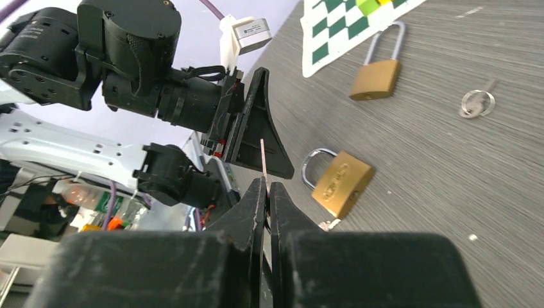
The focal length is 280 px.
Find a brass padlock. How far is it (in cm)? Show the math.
Position in the image: (339, 188)
Edges: (316, 200), (347, 154)
Size in the image = sqrt((347 - 316)**2 + (200 - 154)**2) = 55 px
True size ~ 6.4 cm
Distance = focal length * true size / size in the image = 280 * 6.4 / 55 = 32.6 cm
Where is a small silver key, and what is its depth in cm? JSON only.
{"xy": [475, 104], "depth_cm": 25.0}
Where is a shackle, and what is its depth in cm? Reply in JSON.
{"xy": [397, 22], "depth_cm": 36.5}
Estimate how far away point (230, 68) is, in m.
0.294
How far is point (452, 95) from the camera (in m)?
0.272
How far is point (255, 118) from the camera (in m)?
0.282
